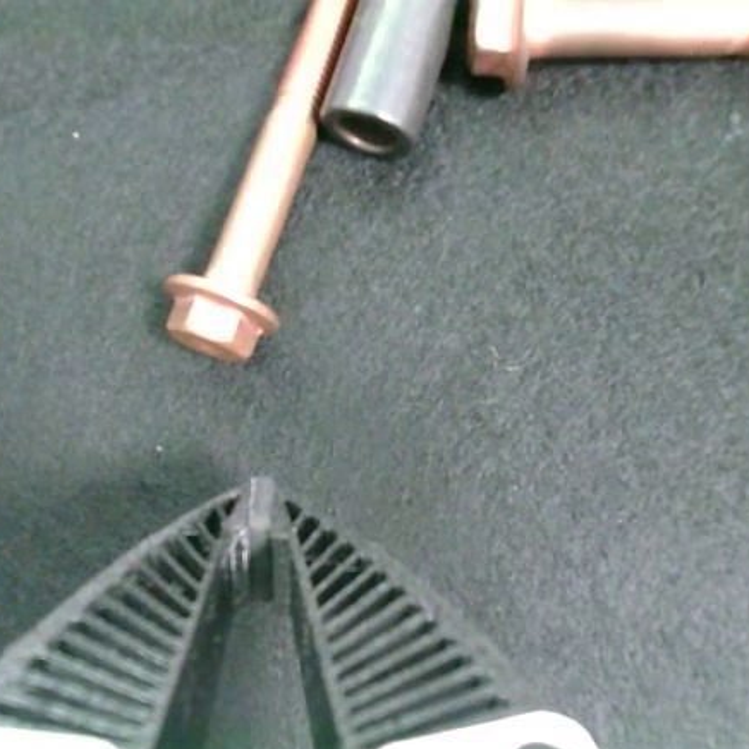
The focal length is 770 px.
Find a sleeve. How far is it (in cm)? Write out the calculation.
Pixel: (383, 78)
Endpoints: (340, 51), (435, 86)
Span in the image = √((435 − 340)² + (86 − 51)²) = 101 px
Physical span ≈ 1.8 cm
Distance from the camera = focal length × physical span / span in the image = 770 × 1.8 / 101 = 13.7 cm
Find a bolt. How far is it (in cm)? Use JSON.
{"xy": [258, 205], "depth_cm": 13.6}
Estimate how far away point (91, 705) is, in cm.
8.4
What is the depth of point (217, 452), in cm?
14.1
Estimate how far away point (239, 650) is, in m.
0.136
